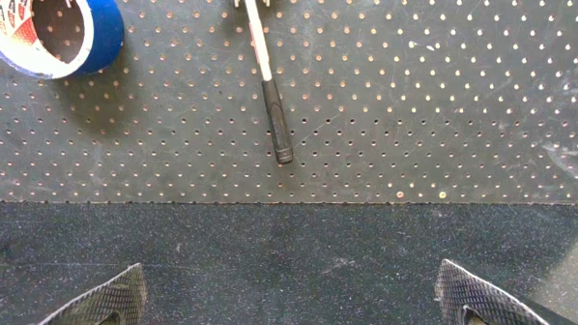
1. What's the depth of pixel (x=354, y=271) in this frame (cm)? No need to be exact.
Approx. 29 centimeters
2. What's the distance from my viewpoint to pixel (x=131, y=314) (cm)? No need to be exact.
Approx. 9 centimeters
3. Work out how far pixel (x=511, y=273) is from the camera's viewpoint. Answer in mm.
Approx. 292 millimeters
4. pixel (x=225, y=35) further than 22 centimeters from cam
Yep
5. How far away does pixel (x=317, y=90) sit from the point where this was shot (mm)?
Approx. 328 millimeters
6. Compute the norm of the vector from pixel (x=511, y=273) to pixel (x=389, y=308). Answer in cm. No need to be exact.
Approx. 13 centimeters
